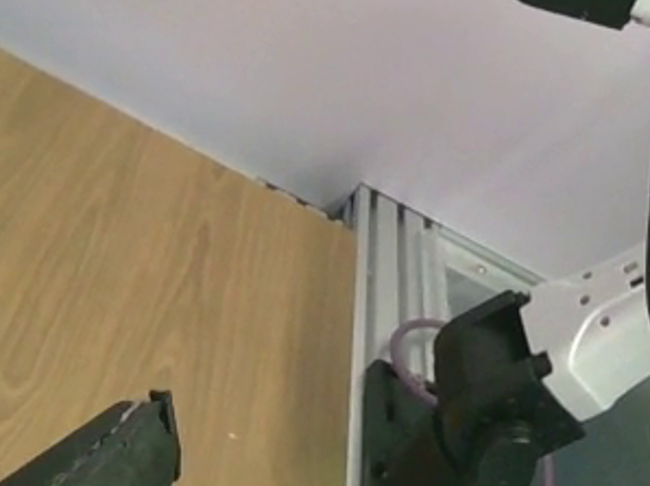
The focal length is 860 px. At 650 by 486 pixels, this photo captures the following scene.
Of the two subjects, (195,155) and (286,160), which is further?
(286,160)

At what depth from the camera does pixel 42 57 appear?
71.1 centimetres

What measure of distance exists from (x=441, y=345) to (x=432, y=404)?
0.120 meters

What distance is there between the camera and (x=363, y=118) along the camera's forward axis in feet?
2.399

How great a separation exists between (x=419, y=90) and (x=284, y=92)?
113 millimetres

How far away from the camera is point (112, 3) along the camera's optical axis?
67.6 centimetres

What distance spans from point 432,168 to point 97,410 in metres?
0.383

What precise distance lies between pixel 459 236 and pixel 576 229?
113 millimetres

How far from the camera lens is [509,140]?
738 millimetres

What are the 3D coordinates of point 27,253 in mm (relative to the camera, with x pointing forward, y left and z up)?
(528, 170, -5)

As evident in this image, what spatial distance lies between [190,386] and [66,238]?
12.1 cm

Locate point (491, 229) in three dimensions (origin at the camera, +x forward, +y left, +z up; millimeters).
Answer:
(801, -158, 12)

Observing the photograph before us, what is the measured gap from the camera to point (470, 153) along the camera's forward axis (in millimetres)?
748

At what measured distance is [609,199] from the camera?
0.772 m

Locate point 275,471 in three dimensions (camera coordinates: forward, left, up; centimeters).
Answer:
(51.7, 2.6, -13.0)

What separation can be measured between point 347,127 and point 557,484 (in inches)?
13.13

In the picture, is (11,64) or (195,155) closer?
(11,64)

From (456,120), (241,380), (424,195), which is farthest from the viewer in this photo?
(424,195)

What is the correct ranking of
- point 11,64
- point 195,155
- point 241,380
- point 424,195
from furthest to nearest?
point 424,195, point 195,155, point 11,64, point 241,380

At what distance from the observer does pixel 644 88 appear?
2.284 feet

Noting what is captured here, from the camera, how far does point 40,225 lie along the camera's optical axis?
0.548 metres

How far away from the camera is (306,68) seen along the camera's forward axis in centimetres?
70.3

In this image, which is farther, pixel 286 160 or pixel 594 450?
pixel 286 160
